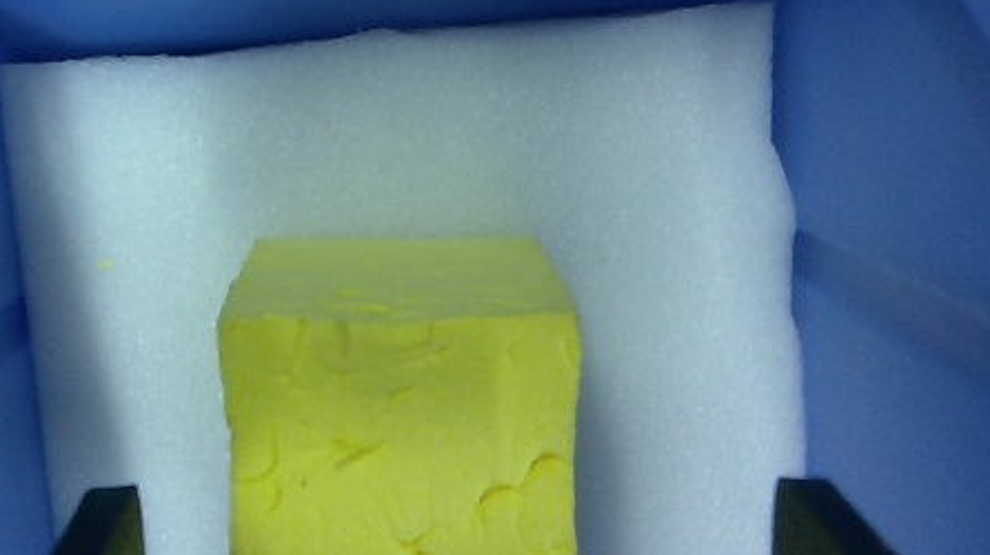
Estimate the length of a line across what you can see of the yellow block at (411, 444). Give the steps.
Real span: about 5.7 cm
Edges: (229, 444), (573, 444)
Span in the image = 573 - 229 = 344 px
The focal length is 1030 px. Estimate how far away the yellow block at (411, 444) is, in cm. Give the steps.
Depth = focal length * real span / span in the image = 1030 * 5.7 / 344 = 17.1 cm
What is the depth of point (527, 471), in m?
0.170
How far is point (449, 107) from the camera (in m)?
0.225
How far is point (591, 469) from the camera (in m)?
0.231
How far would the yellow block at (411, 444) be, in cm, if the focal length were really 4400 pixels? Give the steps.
Depth = focal length * real span / span in the image = 4400 * 5.7 / 344 = 72.9 cm
